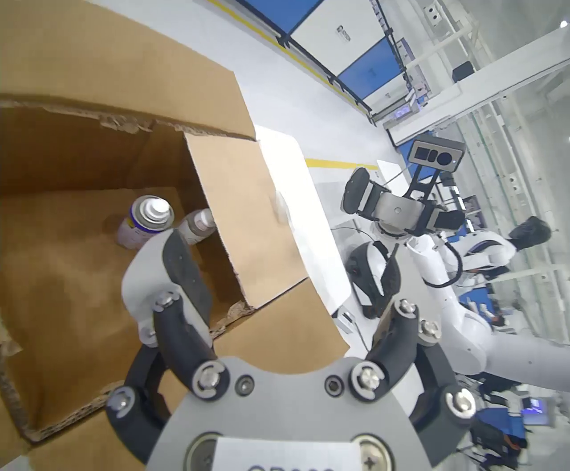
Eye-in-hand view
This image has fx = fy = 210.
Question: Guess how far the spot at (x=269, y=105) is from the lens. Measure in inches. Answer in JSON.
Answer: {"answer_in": 78.2}

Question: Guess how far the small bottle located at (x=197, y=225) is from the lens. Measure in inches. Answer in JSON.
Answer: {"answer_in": 11.0}

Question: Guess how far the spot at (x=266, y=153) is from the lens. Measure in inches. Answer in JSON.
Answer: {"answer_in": 24.1}

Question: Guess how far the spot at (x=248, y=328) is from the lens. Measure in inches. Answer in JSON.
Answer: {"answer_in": 8.7}

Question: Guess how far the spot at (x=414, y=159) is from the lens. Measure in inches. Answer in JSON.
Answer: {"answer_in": 11.7}

